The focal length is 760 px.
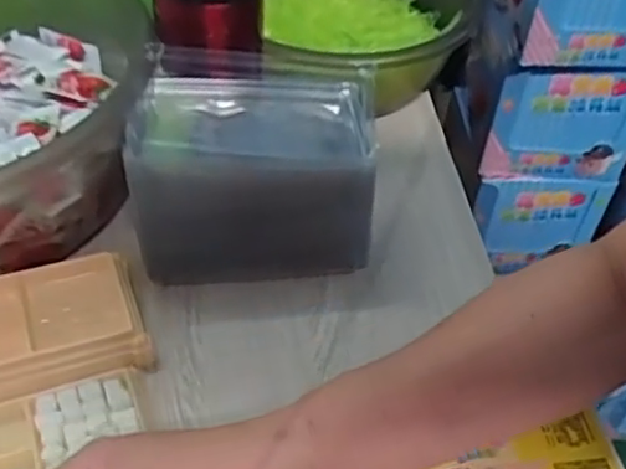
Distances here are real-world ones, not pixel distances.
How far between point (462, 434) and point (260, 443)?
102 millimetres

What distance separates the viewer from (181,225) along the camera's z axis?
456 millimetres

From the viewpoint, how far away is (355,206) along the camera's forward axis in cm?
46.3

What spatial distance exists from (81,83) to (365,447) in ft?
1.180

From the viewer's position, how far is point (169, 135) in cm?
49.0

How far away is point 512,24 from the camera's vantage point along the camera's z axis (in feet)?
2.414

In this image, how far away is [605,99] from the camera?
73.7 centimetres

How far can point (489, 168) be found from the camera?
78.3cm

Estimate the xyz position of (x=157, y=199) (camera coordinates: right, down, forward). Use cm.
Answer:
(-8.9, -1.8, 44.3)

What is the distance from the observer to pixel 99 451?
309mm

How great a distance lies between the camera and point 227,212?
0.455m

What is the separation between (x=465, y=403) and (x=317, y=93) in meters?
0.239

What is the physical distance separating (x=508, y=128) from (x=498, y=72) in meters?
0.054

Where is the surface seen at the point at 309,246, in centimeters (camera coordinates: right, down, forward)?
(-0.2, 0.9, 47.5)

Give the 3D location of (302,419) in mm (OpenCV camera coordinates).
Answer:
(-4, 79, 311)

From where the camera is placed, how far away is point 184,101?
0.488 m

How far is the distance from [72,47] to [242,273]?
0.244 meters

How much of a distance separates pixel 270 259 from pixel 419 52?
7.90 inches
